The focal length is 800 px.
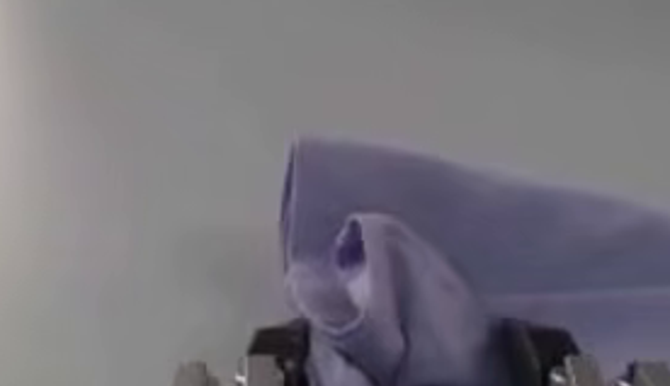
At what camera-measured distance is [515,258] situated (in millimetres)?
260

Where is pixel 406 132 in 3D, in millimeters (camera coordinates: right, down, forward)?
(32, -27, 357)

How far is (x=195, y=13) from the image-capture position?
1.474 ft

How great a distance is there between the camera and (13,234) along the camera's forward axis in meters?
0.280

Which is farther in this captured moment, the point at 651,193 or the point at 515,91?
the point at 515,91

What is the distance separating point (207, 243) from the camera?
28.3 centimetres

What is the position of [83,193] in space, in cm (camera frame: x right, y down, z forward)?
(-9.3, 0.0, 30.2)

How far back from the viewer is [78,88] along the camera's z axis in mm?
369

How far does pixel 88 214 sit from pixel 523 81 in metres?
0.228

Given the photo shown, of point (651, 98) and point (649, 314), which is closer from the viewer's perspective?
point (649, 314)

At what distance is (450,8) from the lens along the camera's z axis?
48.0 cm

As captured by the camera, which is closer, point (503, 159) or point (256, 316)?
point (256, 316)

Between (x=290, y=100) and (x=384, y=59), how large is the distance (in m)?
0.070

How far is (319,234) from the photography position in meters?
0.250

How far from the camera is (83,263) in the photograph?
270mm

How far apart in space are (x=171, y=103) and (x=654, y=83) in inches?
9.88

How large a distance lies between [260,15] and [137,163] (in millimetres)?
162

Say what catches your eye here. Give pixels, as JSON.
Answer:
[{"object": "T-shirt", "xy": [399, 304]}]
